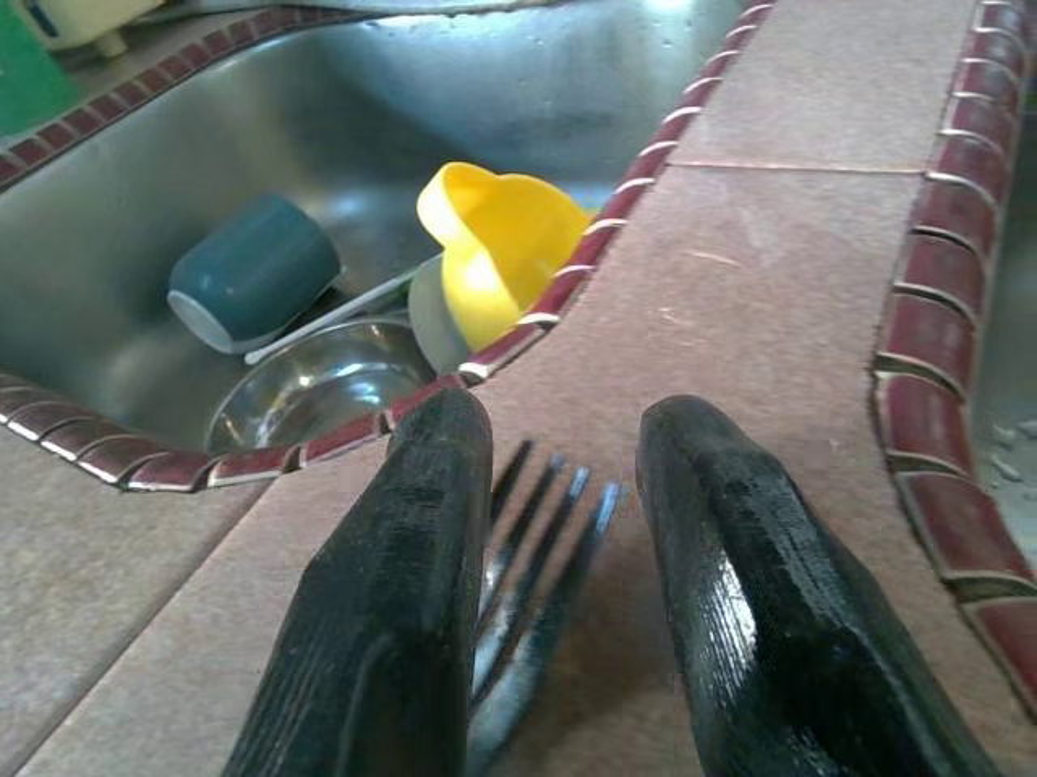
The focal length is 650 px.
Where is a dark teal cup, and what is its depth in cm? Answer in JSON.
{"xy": [238, 287], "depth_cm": 41.6}
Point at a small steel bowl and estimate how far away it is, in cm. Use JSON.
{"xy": [344, 373], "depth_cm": 39.0}
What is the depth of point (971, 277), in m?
0.126
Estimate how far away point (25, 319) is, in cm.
39.4
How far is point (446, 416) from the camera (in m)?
0.100
